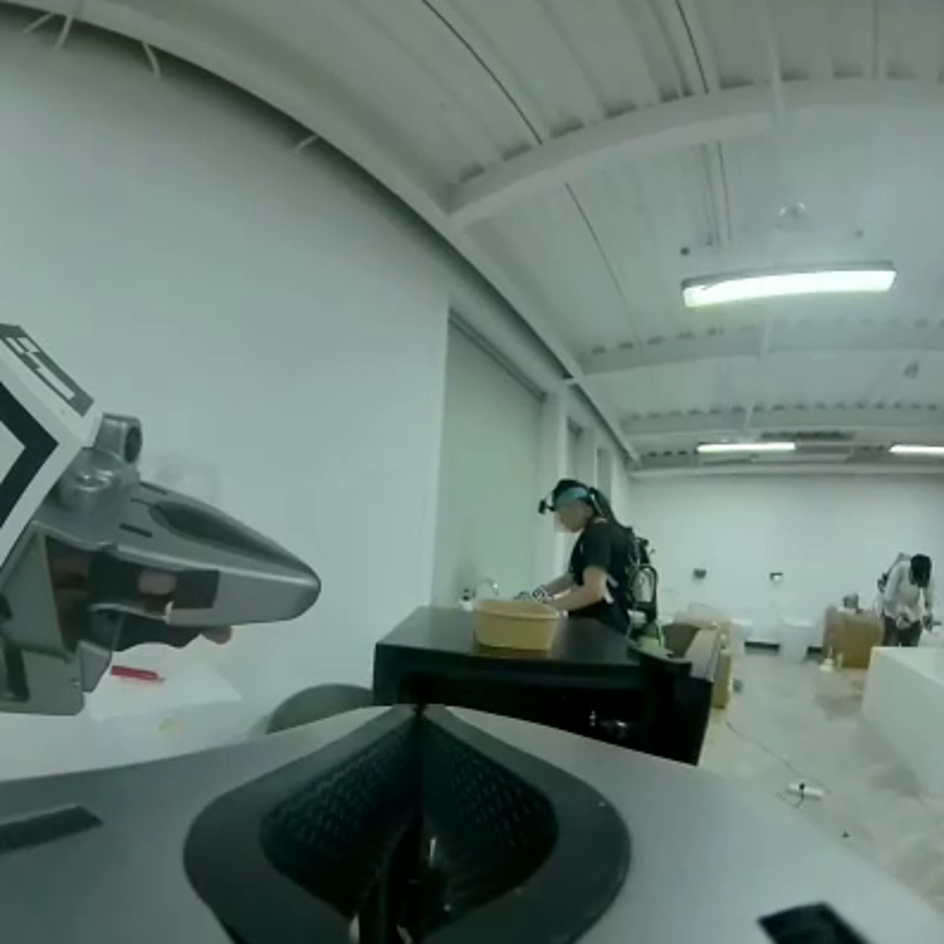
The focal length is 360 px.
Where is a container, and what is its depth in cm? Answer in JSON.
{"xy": [500, 624], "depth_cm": 45.5}
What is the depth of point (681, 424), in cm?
347.8
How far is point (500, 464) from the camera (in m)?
2.33
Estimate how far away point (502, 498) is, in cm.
235.6
